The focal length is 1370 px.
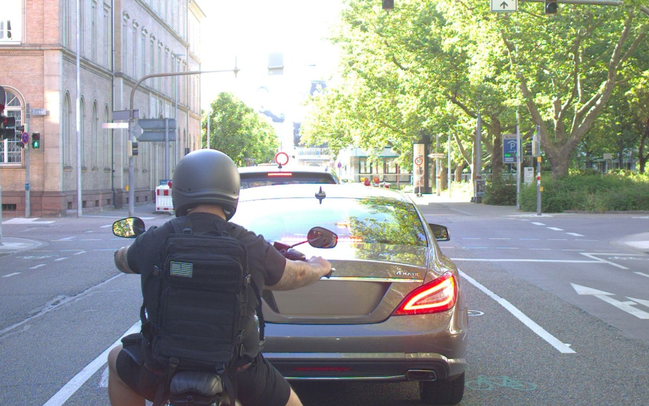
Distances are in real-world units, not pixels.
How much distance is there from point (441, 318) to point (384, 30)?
6740 cm

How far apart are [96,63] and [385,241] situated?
46131 mm

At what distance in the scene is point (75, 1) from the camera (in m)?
49.0

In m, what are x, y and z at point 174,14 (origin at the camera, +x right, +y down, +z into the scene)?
(-8.37, -10.46, 76.45)

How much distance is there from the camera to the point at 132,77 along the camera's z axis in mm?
60699

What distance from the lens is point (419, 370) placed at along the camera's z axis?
25.9 ft

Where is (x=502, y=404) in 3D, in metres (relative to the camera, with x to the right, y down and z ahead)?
(1.18, 1.33, 9.13)

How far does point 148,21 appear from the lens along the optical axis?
65.5 meters

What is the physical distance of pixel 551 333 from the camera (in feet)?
43.9

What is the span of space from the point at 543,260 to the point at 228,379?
20.5 metres

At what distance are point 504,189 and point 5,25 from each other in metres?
31.4

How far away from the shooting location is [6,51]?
48282 millimetres

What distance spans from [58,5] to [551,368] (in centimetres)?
3984

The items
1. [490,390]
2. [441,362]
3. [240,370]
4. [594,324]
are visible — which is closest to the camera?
[240,370]

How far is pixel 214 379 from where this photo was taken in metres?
4.76

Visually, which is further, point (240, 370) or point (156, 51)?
point (156, 51)

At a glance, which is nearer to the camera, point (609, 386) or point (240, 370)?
point (240, 370)

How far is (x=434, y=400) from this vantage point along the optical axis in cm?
829

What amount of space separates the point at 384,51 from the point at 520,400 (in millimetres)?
66649

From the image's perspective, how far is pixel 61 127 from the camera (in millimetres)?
48287

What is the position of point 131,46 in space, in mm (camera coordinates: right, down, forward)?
(-8544, -6864, 60706)

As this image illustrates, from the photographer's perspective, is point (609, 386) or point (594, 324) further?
point (594, 324)

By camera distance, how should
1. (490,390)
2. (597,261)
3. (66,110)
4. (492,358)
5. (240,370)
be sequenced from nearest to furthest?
(240,370) → (490,390) → (492,358) → (597,261) → (66,110)
